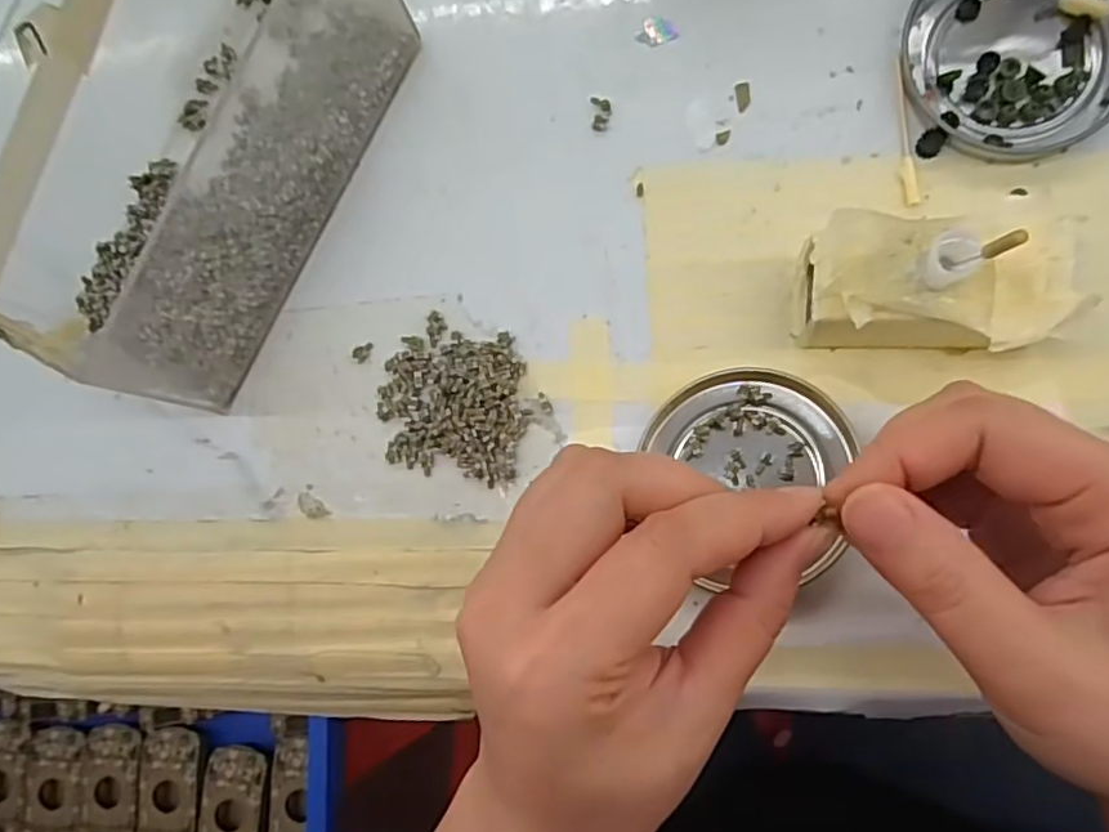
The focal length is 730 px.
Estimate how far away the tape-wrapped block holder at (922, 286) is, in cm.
24.2
